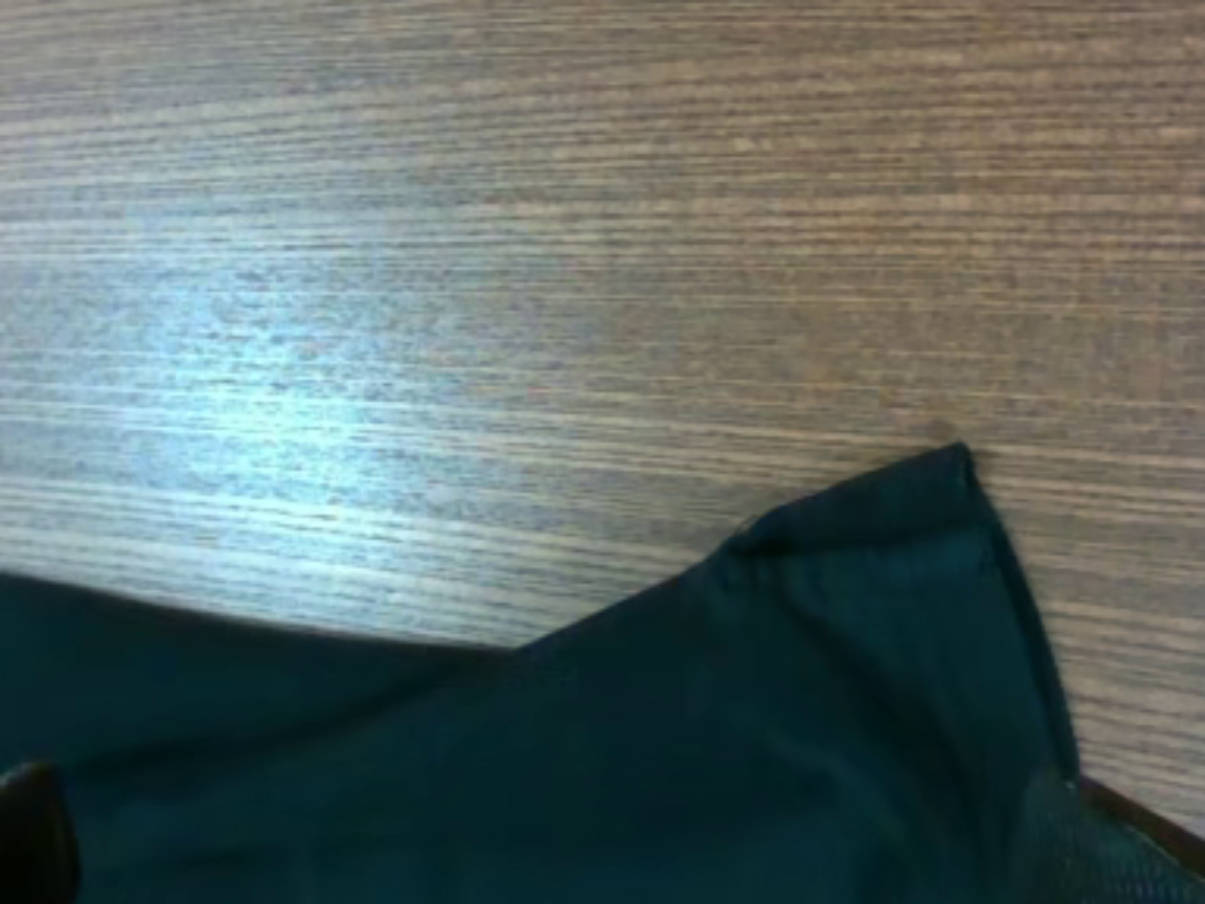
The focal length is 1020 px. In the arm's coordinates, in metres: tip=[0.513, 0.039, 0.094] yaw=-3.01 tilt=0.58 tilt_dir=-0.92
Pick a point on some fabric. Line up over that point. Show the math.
Fabric: pixel (663, 811)
Where the gripper would land: (732, 667)
Error right in the picture: about -0.013 m
Error up in the picture: about -0.029 m
Picture right, in the arm's axes = (cos(yaw), sin(yaw)) = (cos(-3.01), sin(-3.01)) = (-0.991, -0.131)
Picture up, in the arm's axes = (-sin(yaw), cos(yaw)) = (0.131, -0.991)
Move = error right * picture right + error up * picture up = -0.013 * (-0.991, -0.131) + (-0.029) * (0.131, -0.991) = (0.009, 0.030) m
Target = tip + move = (0.513, 0.039) + (0.009, 0.030) = (0.522, 0.069) m
Length of the move = sqrt(0.009^2 + 0.030^2) = 0.031 m
Lined up already (within 0.02 m)? 0.031 >= 0.02, so no
